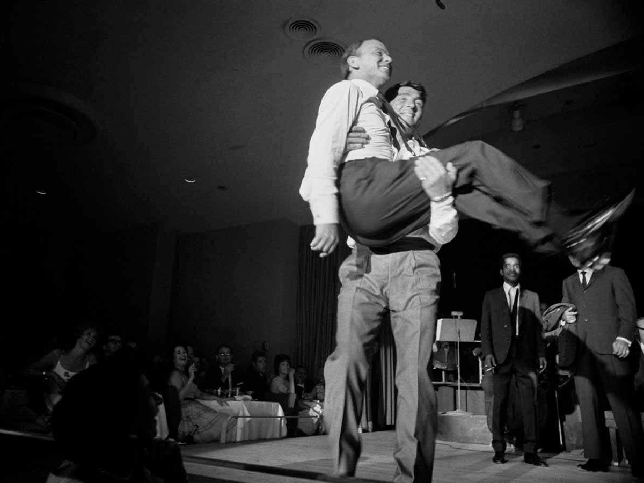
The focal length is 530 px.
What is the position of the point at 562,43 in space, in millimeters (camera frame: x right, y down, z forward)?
(1851, -1521, 4042)

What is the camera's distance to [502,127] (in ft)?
19.6

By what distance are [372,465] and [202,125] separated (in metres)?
3.74

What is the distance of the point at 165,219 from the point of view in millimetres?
8743

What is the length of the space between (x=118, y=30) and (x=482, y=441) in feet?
16.3

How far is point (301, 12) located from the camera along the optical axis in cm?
385

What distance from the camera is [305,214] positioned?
27.5 ft

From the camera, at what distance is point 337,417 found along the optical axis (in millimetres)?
1612

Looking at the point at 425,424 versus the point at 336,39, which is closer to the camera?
the point at 425,424

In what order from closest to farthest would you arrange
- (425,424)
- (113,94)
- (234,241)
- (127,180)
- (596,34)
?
(425,424), (596,34), (113,94), (127,180), (234,241)

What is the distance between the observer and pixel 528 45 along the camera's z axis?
4073mm

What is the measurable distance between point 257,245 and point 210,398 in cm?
380

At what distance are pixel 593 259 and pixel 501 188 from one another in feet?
1.20

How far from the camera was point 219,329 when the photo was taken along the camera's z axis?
8.77 metres

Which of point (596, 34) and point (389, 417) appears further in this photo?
point (389, 417)

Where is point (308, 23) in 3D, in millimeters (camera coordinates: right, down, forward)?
(-103, -1638, 3957)

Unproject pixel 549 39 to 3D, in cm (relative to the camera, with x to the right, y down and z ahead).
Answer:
(173, -153, 400)

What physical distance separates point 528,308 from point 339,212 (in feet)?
9.40

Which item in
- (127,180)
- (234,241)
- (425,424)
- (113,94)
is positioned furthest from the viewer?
(234,241)

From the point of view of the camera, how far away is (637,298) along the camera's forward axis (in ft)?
24.3

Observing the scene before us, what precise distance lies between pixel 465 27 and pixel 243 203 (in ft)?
15.6

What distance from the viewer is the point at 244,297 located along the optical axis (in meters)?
8.70

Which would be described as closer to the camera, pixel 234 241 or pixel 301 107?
pixel 301 107
